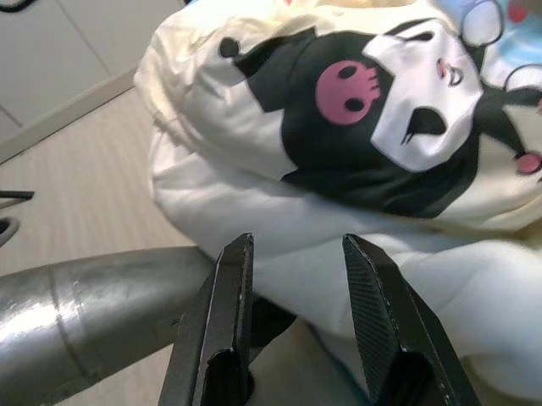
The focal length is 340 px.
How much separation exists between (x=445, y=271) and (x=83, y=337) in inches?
10.32

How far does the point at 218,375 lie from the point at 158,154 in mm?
280

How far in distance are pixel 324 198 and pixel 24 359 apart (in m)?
0.239

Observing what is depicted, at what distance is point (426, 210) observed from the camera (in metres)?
0.156

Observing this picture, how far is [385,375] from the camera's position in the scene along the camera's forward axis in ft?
0.239

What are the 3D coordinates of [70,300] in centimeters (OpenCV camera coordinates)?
(-15.9, 8.3, 27.3)

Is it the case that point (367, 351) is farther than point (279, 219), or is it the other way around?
point (279, 219)

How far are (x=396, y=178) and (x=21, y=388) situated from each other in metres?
0.287

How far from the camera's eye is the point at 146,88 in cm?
33.6

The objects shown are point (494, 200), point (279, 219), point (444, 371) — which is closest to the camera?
point (444, 371)

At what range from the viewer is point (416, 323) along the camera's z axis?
73 mm

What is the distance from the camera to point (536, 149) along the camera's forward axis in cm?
14.3

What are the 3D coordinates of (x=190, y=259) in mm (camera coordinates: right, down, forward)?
(-77, 60, 335)

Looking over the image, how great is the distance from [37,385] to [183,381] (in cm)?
26.1

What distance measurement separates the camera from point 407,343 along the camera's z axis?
0.068 m

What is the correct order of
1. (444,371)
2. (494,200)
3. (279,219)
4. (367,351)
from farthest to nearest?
1. (279,219)
2. (494,200)
3. (367,351)
4. (444,371)

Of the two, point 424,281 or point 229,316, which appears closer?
point 229,316

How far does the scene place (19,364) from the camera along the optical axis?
0.786ft

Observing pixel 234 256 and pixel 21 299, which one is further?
pixel 21 299

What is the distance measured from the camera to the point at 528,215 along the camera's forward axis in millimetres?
137

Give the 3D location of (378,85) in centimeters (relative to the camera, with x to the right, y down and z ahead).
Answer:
(5.1, -5.2, 15.9)

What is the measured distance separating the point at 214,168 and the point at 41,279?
0.573 feet

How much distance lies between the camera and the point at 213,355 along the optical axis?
6.6 cm
